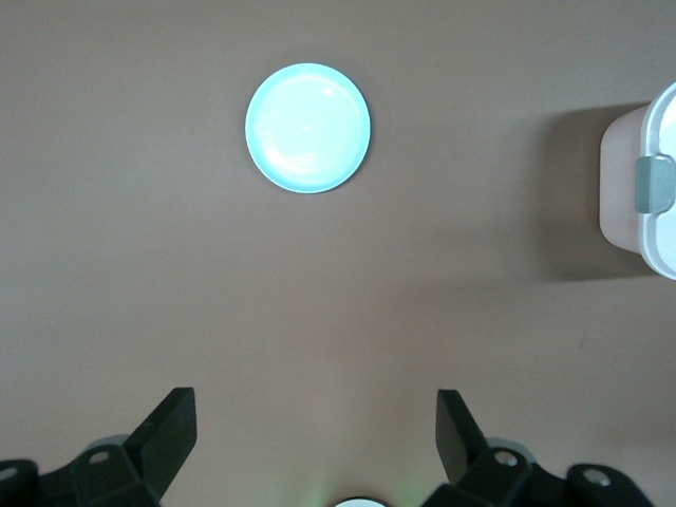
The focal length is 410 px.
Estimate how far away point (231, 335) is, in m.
0.68
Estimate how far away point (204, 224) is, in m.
0.65
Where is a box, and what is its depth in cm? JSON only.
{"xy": [645, 181], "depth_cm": 46.6}
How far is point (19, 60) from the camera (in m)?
0.62
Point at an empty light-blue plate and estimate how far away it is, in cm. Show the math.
Position in the image: (307, 129)
Opposite edges: (308, 63), (308, 193)
Size in the image = 193 - 63 = 130 px
Actual size ≈ 18.6 cm
Distance = focal length · actual size / size in the image = 410 · 18.6 / 130 = 58.7 cm
